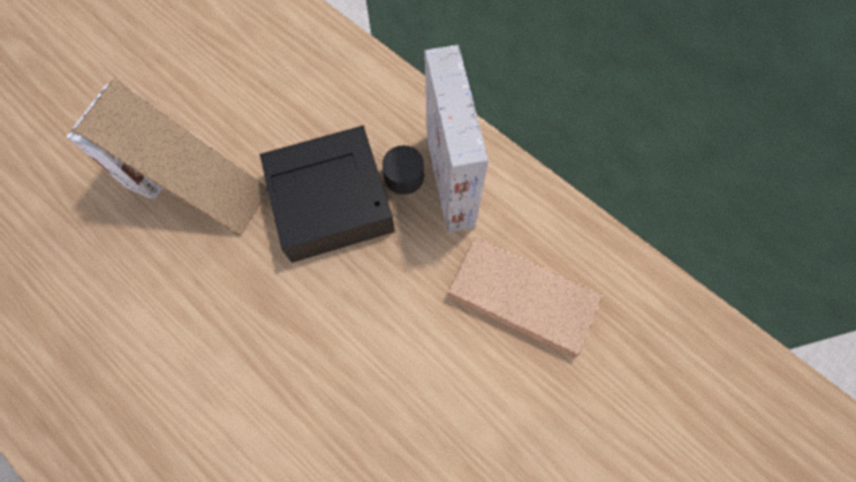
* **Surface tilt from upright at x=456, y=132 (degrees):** 90
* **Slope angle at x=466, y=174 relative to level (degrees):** 90
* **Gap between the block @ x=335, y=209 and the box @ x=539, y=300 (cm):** 7.6
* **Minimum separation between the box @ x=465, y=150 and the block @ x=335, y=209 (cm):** 5.1
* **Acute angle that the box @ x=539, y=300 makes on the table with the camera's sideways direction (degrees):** 26
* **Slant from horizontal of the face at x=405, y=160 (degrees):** 0
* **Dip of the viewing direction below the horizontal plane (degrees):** 71
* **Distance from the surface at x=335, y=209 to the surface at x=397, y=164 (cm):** 7.8
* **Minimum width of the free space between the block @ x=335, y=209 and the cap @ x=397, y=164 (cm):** 0.5
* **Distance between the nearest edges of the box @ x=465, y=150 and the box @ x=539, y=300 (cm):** 1.5
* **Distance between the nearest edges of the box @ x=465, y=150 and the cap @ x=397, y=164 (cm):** 1.1
